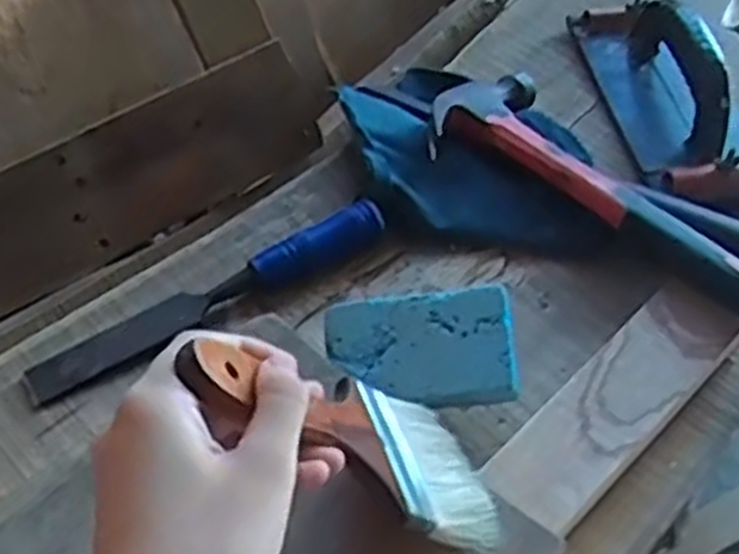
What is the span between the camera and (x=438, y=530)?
0.415m

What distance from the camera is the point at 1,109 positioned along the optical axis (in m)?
0.597

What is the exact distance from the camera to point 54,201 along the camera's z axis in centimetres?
60.0

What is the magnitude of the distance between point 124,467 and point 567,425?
262 mm

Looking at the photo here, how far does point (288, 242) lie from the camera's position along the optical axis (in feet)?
1.815

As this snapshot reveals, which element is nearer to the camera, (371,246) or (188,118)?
(371,246)

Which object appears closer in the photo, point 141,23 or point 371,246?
point 371,246

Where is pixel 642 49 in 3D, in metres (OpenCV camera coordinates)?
(0.217, -0.180, 0.707)

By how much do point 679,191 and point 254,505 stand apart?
1.331 feet

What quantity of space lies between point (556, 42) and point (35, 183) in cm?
41.0

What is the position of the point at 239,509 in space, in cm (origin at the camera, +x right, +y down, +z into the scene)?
(-4.0, 7.1, 29.1)

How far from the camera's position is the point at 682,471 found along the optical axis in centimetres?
49.2

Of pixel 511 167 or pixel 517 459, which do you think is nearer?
pixel 517 459

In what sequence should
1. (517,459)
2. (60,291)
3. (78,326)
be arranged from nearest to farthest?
(517,459) → (78,326) → (60,291)

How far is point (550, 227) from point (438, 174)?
85mm

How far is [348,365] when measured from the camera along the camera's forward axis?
491 mm

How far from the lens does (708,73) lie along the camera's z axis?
61.6cm

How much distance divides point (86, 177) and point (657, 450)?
0.391 meters

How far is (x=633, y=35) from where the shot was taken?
71.4 cm

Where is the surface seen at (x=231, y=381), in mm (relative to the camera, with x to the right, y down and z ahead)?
(-47, 35, 322)

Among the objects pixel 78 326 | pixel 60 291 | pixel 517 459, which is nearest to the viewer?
pixel 517 459

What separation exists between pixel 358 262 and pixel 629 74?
289 millimetres

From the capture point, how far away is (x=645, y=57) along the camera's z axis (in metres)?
0.706
